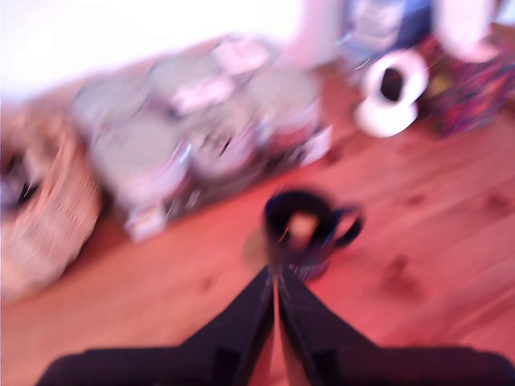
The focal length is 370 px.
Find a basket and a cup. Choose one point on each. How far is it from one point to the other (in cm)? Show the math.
Basket: pixel (45, 233), depth ~ 39.6 cm
Cup: pixel (308, 260), depth ~ 38.4 cm
Difference across the image ~ 28.3 cm
Depth difference = 39.6 - 38.4 = 1.2 cm
Total distance = sqrt(difference across the image**2 + depth difference**2) = sqrt(28.3**2 + 1.2**2) = 28.3 cm
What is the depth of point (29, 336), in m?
0.416
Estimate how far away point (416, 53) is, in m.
0.553
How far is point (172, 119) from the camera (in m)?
0.454
